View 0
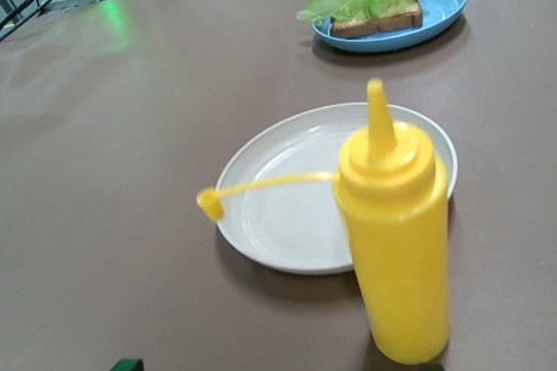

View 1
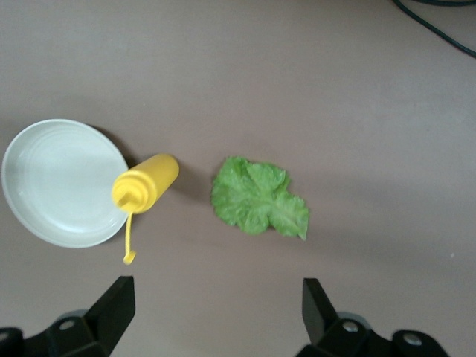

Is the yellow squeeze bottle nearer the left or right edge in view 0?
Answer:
right
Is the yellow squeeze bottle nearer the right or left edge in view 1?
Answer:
left
